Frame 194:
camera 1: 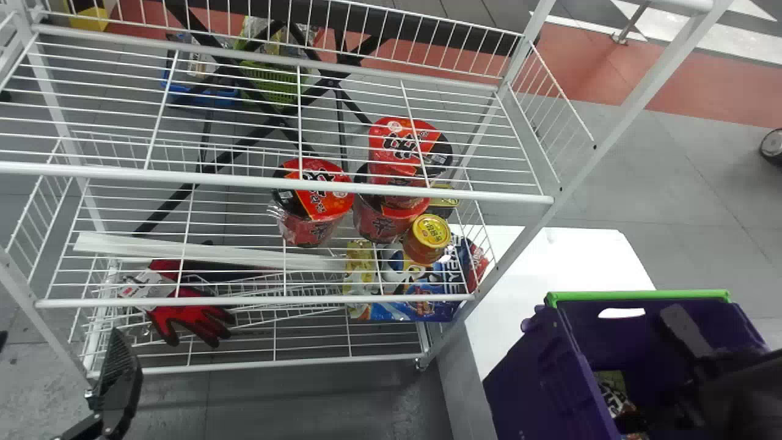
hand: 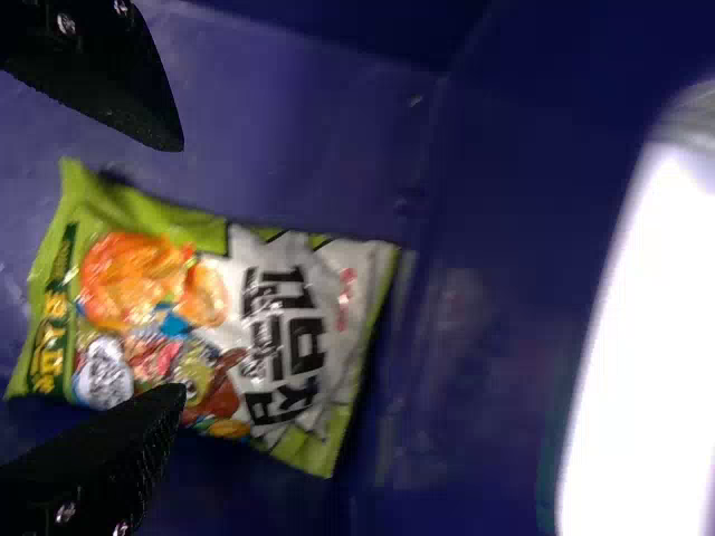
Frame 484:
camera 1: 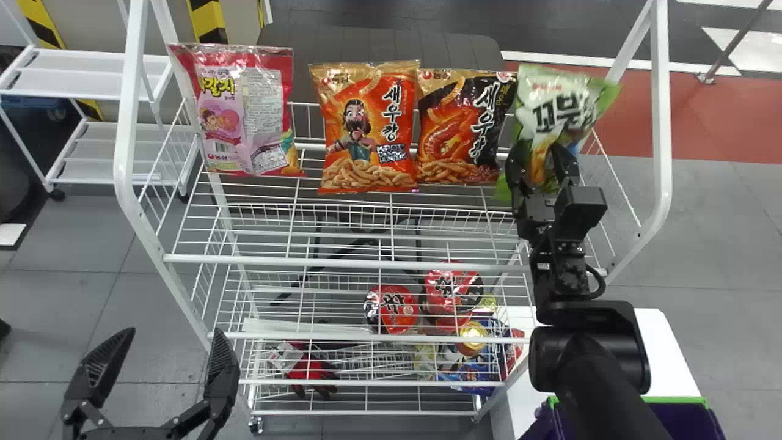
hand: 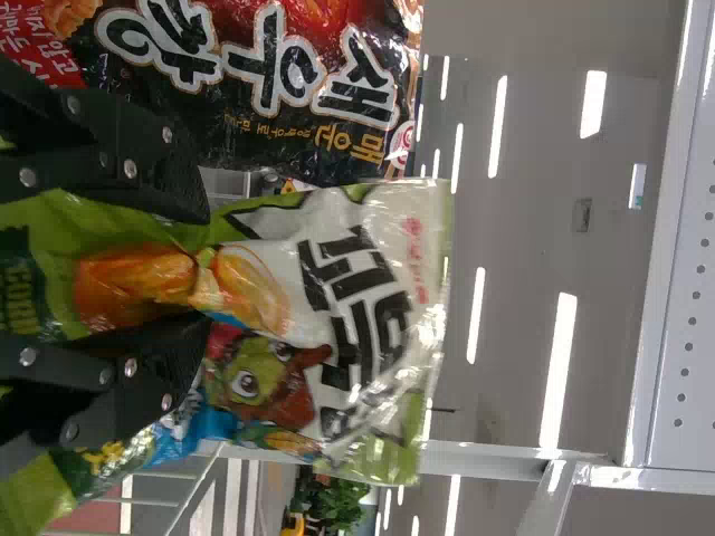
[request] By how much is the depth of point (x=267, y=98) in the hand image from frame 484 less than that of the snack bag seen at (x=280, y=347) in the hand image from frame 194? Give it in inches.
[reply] 3.2
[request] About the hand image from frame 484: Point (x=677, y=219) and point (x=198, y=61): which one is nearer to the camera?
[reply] point (x=198, y=61)
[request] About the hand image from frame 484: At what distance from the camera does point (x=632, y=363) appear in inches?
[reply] 10.6
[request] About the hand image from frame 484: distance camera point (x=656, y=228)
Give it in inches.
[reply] 10.2
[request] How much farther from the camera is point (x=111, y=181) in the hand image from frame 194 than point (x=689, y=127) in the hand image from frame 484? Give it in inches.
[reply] 2.8
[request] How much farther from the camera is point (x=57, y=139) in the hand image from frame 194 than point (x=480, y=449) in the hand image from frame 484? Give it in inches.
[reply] 2.0
